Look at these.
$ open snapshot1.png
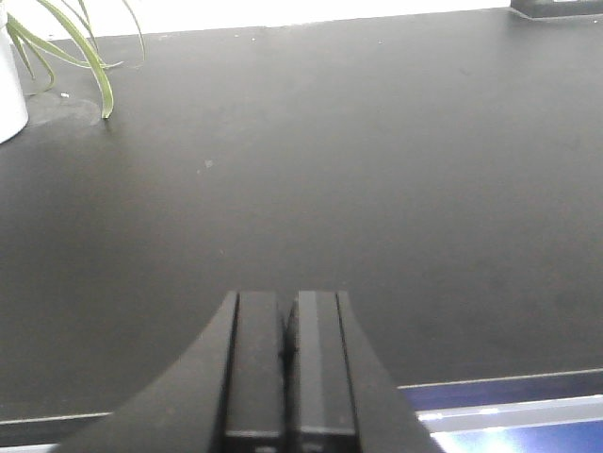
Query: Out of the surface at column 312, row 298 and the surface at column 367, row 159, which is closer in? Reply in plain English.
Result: Going with the surface at column 312, row 298.
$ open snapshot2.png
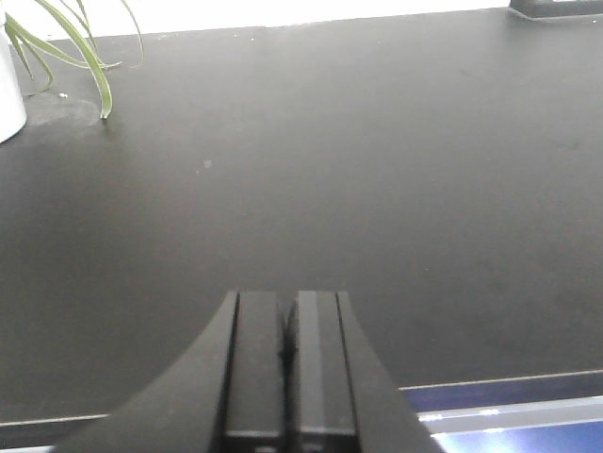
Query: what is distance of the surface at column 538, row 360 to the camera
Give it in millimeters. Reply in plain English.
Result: Around 251 mm.
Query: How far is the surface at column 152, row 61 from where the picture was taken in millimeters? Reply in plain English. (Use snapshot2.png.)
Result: Around 739 mm.
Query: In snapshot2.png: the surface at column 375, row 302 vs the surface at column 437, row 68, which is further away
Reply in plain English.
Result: The more distant is the surface at column 437, row 68.
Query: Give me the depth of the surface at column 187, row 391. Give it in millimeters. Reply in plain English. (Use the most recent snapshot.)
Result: The camera is 75 mm from the surface at column 187, row 391.
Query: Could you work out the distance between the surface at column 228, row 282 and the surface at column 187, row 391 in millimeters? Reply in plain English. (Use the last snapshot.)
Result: I get 241 mm.
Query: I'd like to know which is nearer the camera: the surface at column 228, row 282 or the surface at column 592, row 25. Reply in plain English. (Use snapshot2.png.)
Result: It's the surface at column 228, row 282.
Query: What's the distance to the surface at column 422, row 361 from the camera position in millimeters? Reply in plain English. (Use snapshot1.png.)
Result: The surface at column 422, row 361 sits about 254 mm away.
